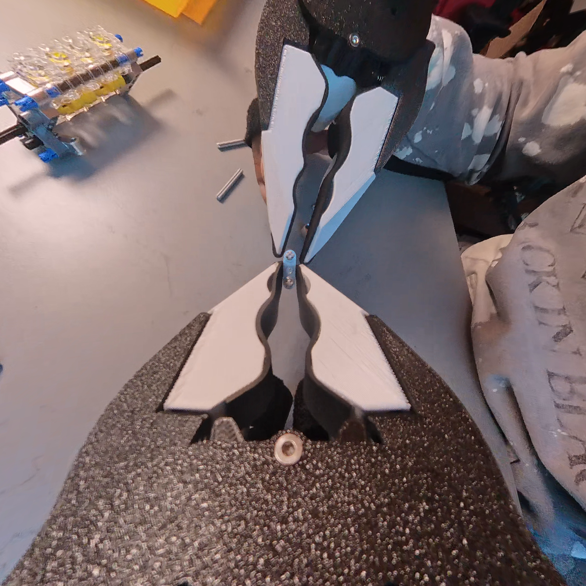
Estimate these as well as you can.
* **the spot at pixel <499, 42> camera range:** 1.97 m
* **Euclidean distance the spot at pixel <480, 193> to the spot at pixel <499, 42>:** 2.74 m
* **the spot at pixel <342, 304> / the spot at pixel <584, 448> distance:** 0.23 m
* **range to the spot at pixel <584, 448>:** 0.18 m
* **depth at the spot at pixel <137, 72>:** 0.18 m
